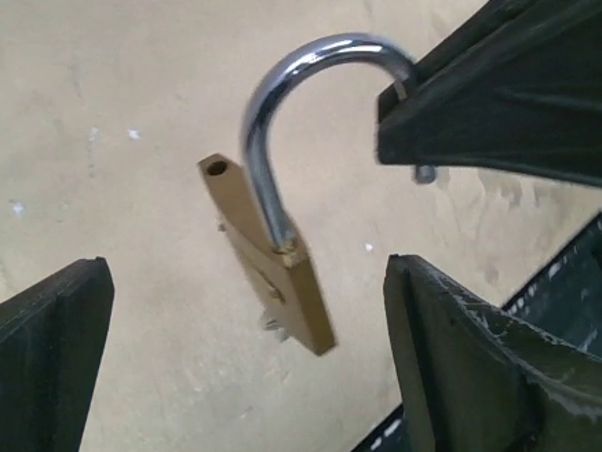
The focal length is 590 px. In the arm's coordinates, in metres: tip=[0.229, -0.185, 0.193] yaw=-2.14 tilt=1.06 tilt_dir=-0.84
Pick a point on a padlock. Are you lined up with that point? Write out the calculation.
Padlock: pixel (274, 245)
Where the gripper would land if lowered straight down: (115, 270)
Gap right in the picture ≈ 0.018 m
Gap up in the picture ≈ 0.007 m
Picture right, in the arm's axes = (cos(yaw), sin(yaw)) = (cos(-2.14), sin(-2.14)) = (-0.539, -0.842)
Picture up, in the arm's axes = (-sin(yaw), cos(yaw)) = (0.842, -0.539)
Move = gap right × picture right + gap up × picture up = 0.018 × (-0.539, -0.842) + 0.007 × (0.842, -0.539) = (-0.004, -0.019) m
Goal = tip + move = (0.229, -0.185) + (-0.004, -0.019) = (0.225, -0.204) m
Distance to move = √((-0.004)² + (-0.019)²) = 0.019 m
Lined up (within 0.02 m)? 0.019 < 0.02, so yes
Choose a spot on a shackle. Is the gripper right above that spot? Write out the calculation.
Shackle: pixel (343, 48)
Where the gripper would land if lowered straight down: (115, 270)
Gap right in the picture ≈ 0.019 m
Gap up in the picture ≈ 0.055 m
Picture right, in the arm's axes = (cos(yaw), sin(yaw)) = (cos(-2.14), sin(-2.14)) = (-0.539, -0.842)
Picture up, in the arm's axes = (-sin(yaw), cos(yaw)) = (0.842, -0.539)
Move = gap right × picture right + gap up × picture up = 0.019 × (-0.539, -0.842) + 0.055 × (0.842, -0.539) = (0.036, -0.046) m
Goal = tip + move = (0.229, -0.185) + (0.036, -0.046) = (0.265, -0.231) m
Distance to move = √(0.036² + (-0.046)²) = 0.058 m
Lined up (within 0.02 m)? 0.058 ≥ 0.02, so no
